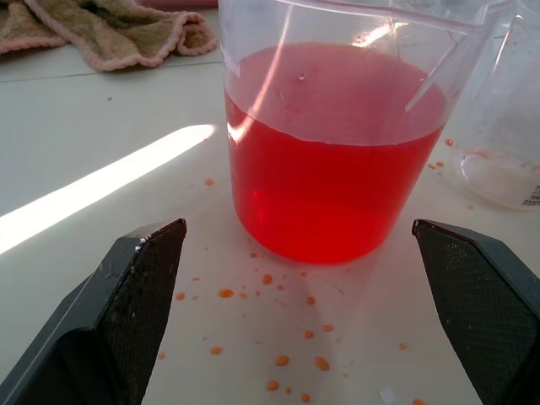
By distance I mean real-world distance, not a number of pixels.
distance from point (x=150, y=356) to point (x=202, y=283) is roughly 6.6 cm
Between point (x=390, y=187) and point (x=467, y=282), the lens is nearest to point (x=467, y=282).
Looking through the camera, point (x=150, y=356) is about 7.2 cm away.
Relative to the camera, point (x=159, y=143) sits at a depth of 20.8 cm.
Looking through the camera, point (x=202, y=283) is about 13.9 cm away.
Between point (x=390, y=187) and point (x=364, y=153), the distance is 2.3 cm.
